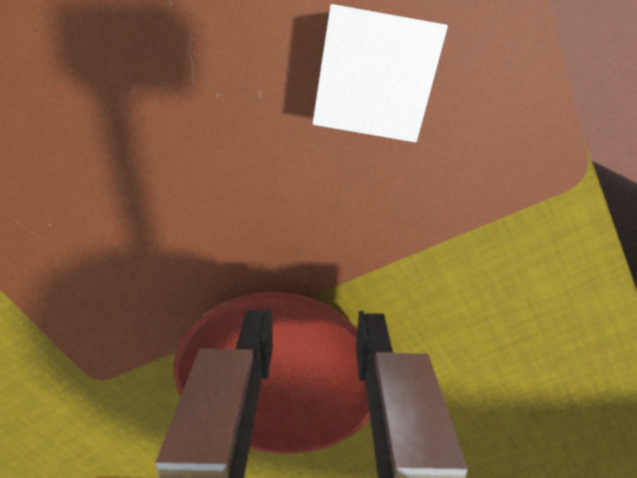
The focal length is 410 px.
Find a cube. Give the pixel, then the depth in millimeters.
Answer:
(376, 73), 142 millimeters

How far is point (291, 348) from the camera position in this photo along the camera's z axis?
24.4 centimetres

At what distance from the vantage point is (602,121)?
0.988 m

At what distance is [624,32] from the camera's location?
902mm

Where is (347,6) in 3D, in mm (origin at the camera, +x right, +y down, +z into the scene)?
(12, -95, 167)

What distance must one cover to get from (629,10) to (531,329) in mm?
1012

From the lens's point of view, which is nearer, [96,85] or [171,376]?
[96,85]

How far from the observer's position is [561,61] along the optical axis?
172 mm

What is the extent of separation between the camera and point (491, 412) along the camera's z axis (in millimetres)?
266

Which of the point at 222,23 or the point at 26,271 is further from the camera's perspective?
the point at 26,271

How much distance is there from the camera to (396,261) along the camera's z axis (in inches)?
8.63

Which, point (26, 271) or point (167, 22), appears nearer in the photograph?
point (167, 22)

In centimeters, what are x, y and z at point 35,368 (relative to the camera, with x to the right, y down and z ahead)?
(-18.7, 8.6, 26.8)

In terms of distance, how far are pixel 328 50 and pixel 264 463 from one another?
0.933 feet

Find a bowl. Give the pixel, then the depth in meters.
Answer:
(301, 373), 0.253 meters

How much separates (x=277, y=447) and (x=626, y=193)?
0.445 m

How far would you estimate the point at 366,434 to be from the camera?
281 mm

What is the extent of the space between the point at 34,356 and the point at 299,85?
24.1 centimetres

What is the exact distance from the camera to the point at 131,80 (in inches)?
7.25
